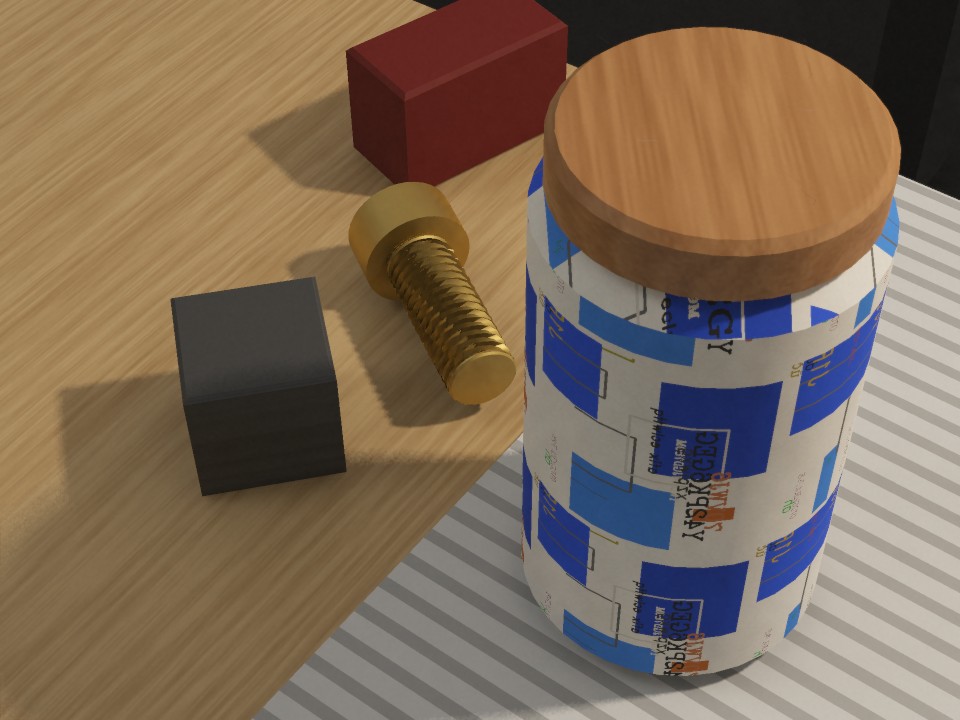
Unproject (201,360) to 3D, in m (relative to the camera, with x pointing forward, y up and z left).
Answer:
(0.406, 0.000, 0.069)

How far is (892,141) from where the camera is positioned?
303mm

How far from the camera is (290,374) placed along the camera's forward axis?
403mm

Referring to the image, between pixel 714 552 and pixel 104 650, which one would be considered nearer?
pixel 714 552

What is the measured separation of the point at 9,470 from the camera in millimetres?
432

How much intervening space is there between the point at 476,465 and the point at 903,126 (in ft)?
4.686

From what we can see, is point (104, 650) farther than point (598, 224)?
Yes

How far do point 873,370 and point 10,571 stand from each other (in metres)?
0.234

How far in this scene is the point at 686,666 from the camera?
0.375 meters

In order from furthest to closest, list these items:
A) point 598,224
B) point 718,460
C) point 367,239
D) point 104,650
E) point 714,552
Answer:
point 367,239
point 104,650
point 714,552
point 718,460
point 598,224

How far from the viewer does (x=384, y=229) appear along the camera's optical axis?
1.484 ft

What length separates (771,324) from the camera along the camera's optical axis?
297 millimetres

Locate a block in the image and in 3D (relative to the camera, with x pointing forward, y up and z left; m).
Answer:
(455,87), at (0.484, 0.080, 0.007)

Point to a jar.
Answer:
(697, 339)

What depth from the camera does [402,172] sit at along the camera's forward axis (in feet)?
1.632

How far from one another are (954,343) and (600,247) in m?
0.195

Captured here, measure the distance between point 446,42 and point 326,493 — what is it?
0.148 meters

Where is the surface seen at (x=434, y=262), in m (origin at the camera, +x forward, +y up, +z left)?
(0.449, 0.027, 0.012)

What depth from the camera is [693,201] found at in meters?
0.292
